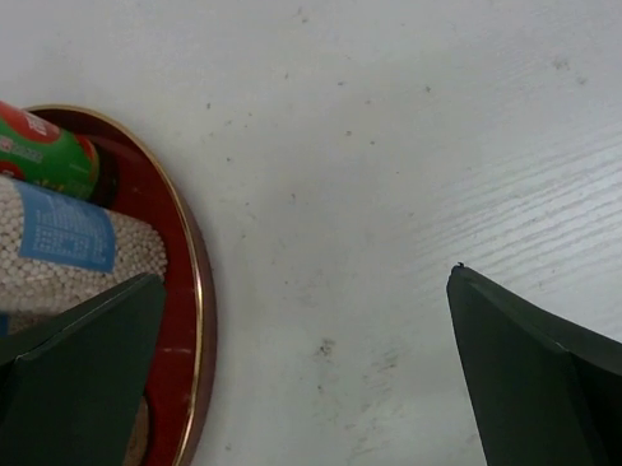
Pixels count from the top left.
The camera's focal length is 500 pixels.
- estimated depth of the surface at (544, 250) (centimetres): 21
- distance between the surface at (244, 173) and the surface at (152, 125) (centimetres): 8
- farther from lens, the surface at (152, 125) or the surface at (567, 14): surface at (152, 125)
- depth to the surface at (233, 242) (centimetres): 28
- closer: the surface at (546, 116) or the surface at (244, 173): surface at (546, 116)
- estimated depth of the surface at (408, 55) (centimetres): 26
